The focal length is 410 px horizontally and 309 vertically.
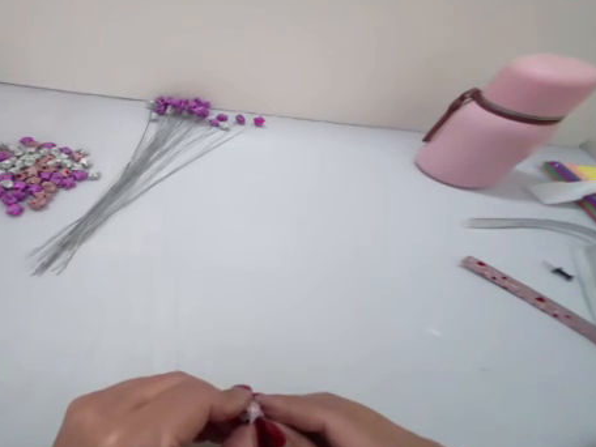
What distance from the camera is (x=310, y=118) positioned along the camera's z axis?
0.54m

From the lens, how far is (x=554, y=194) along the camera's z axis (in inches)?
20.80

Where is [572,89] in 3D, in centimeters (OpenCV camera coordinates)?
(21.6, -15.4, 41.5)

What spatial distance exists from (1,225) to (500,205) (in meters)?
0.47

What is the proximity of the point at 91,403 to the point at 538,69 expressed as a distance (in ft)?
1.50

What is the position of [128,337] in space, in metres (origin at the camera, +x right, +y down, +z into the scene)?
(-0.107, 0.097, 0.260)

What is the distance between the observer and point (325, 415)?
20.7 centimetres

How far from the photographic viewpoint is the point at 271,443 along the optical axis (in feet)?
0.70

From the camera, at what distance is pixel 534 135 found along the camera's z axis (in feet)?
1.46

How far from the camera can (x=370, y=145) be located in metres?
0.53

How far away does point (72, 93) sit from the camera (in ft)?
1.41

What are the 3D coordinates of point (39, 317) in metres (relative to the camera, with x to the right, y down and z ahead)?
(-0.165, 0.085, 0.245)

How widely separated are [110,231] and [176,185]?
0.09m

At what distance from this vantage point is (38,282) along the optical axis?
26.0cm

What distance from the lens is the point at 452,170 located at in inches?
19.24
